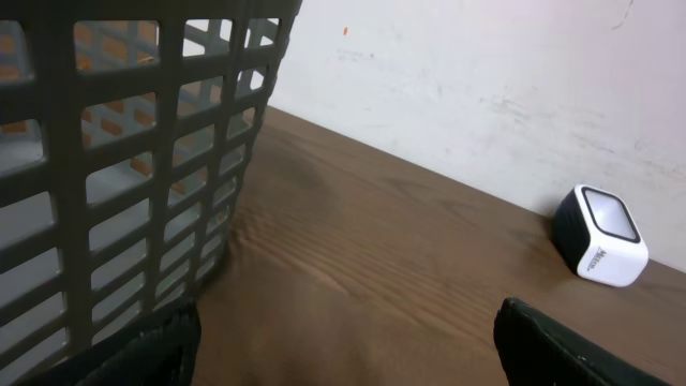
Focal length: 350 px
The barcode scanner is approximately 4.3 inches in width.
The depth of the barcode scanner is 17.5 inches.
